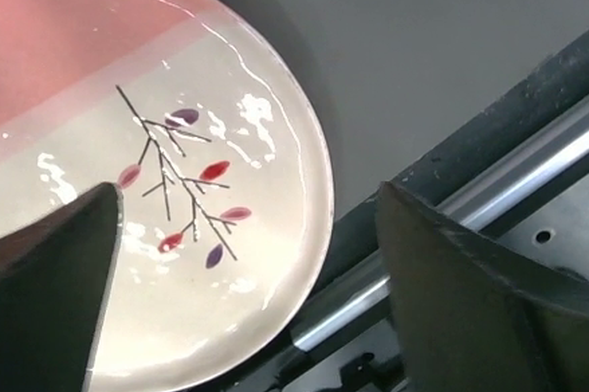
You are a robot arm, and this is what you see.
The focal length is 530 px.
fingertips to the white plate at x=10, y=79, forward component along the gripper's pointing direction only in inches? Return JSON. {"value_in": 2.4}
The white plate, relative to the gripper: left side or right side? Return JSON. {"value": "left"}
